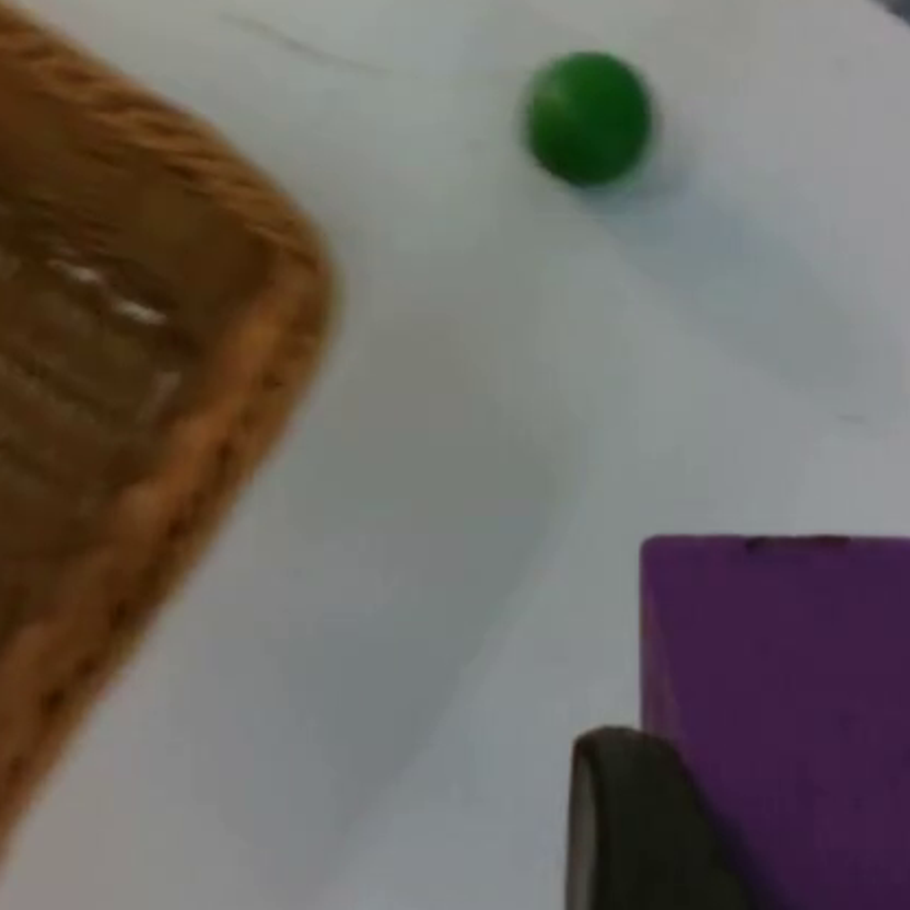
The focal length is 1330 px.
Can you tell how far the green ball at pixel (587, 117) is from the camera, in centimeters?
~44.3 centimeters

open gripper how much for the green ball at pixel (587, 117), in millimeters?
~41 millimeters

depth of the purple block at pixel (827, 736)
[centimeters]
~10.9 centimeters

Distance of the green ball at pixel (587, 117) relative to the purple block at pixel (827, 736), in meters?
~0.364 meters

